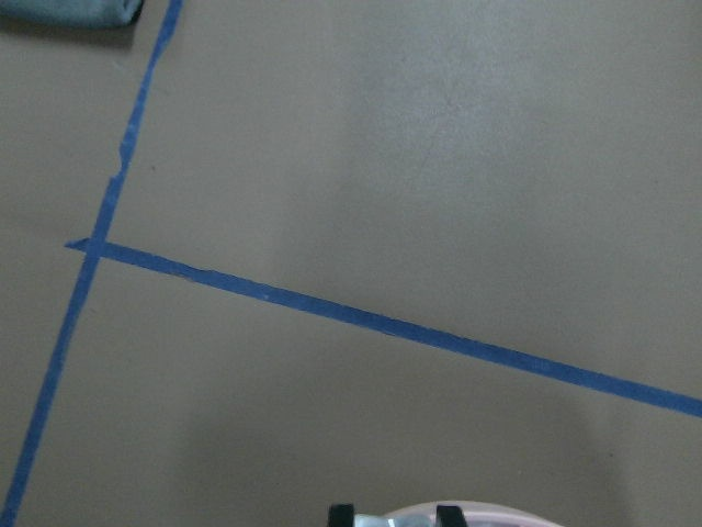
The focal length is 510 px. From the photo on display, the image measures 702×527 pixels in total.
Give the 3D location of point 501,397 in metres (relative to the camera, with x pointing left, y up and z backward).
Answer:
(-0.087, -0.080, -0.296)

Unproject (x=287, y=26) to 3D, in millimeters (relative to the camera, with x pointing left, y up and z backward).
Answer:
(42, 153, -331)

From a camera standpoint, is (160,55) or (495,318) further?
(160,55)

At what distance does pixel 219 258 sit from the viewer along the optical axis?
1.029 feet

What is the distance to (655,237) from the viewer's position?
11.97 inches

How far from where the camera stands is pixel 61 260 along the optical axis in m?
0.32

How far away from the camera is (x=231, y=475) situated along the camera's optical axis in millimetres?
298

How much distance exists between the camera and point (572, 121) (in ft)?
1.03

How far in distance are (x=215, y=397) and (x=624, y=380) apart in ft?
0.79

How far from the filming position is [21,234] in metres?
0.32

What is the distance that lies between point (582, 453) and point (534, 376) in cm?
5.1

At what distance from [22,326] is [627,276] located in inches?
14.58

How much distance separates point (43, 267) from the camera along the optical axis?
0.32m

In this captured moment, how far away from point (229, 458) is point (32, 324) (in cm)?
14.9

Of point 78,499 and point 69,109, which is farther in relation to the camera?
point 69,109

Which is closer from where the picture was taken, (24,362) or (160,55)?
(24,362)

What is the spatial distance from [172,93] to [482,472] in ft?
0.99

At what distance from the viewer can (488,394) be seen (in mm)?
297

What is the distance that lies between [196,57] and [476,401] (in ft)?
0.91

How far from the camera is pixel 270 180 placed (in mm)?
319

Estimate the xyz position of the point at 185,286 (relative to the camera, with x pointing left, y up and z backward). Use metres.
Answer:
(0.102, -0.015, -0.312)
